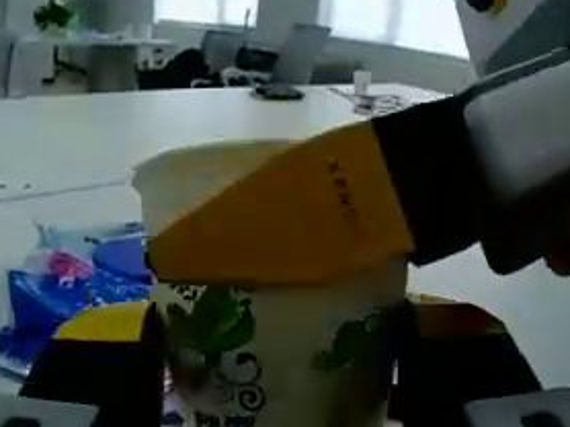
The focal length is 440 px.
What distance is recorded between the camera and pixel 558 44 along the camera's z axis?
4.45 inches

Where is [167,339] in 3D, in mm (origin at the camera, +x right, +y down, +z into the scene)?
(-27, 31, 98)

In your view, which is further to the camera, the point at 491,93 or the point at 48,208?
the point at 48,208

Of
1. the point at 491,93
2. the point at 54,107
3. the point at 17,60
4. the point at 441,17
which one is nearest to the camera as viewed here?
the point at 491,93

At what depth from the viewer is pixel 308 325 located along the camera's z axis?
8.7cm

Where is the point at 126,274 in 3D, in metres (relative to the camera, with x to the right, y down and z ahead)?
(-0.126, 0.053, 0.332)

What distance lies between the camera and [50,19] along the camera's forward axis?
2.962 m

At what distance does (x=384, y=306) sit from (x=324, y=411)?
0.028 meters

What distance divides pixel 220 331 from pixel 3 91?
206.4cm

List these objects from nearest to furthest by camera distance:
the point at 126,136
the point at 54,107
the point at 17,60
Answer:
the point at 126,136, the point at 54,107, the point at 17,60

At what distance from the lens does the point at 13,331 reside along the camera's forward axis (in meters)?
0.233

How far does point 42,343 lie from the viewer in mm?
238

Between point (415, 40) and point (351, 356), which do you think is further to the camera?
point (415, 40)

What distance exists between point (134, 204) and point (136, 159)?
6.42 inches

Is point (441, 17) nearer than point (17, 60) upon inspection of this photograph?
No

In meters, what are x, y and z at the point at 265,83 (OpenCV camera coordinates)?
(-0.110, -0.746, 2.419)

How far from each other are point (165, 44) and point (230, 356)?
3598 mm

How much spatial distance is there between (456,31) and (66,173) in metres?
2.373

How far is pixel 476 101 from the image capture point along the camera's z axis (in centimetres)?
7.9

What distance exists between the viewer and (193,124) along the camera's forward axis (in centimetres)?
84.3

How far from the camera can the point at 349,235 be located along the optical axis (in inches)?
3.26

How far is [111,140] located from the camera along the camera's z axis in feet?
2.239
